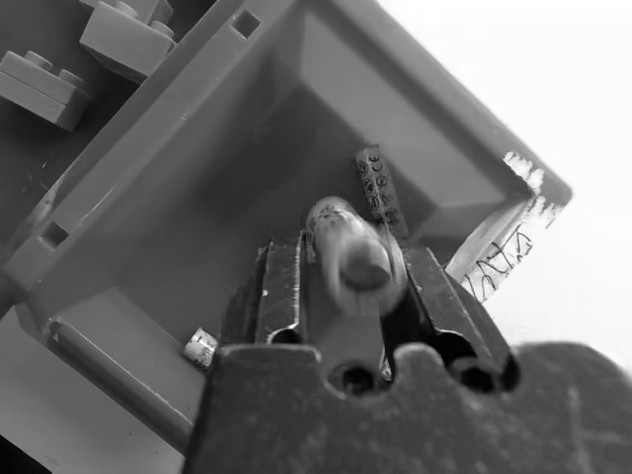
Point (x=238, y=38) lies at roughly 4.4 inches from the camera.
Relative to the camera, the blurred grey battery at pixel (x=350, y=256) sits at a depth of 2.9 inches.
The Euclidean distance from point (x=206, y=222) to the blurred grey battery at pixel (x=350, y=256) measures 4.7 inches.
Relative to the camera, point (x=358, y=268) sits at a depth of 2.9 inches.
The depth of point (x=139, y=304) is 6.9 inches.
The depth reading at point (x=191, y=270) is 7.0 inches.
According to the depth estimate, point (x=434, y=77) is 4.4 inches from the camera.
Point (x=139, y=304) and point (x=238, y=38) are 4.8 inches apart.
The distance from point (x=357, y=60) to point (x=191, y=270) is 4.5 inches.
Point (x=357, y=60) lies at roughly 4.9 inches from the camera.
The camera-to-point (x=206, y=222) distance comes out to 7.1 inches.
